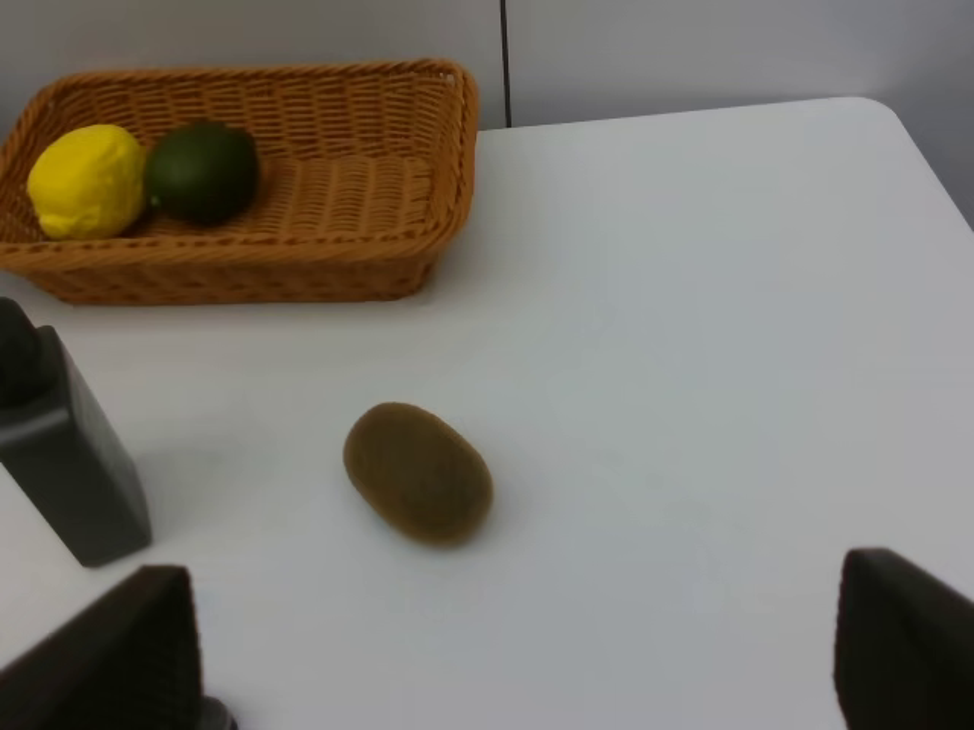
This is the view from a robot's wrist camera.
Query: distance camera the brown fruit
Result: 426 mm
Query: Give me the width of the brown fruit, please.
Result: 53 mm
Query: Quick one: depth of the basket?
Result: 641 mm
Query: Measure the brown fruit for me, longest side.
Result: 82 mm
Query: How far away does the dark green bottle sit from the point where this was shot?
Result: 381 mm
